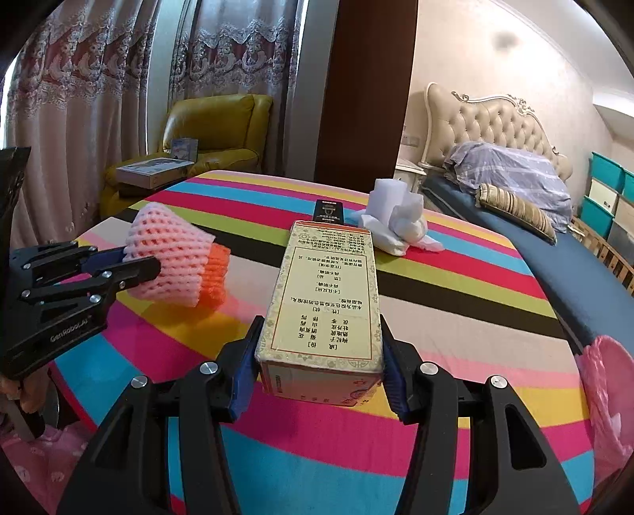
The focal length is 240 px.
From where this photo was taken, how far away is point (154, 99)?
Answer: about 124.3 cm
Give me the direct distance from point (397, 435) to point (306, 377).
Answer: about 9.9 cm
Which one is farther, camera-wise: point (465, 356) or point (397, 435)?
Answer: point (465, 356)
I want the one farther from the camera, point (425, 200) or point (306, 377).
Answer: point (425, 200)
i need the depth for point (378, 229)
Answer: about 30.9 cm
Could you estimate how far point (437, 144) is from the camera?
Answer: about 163.6 cm
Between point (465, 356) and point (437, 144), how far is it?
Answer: about 195.7 cm
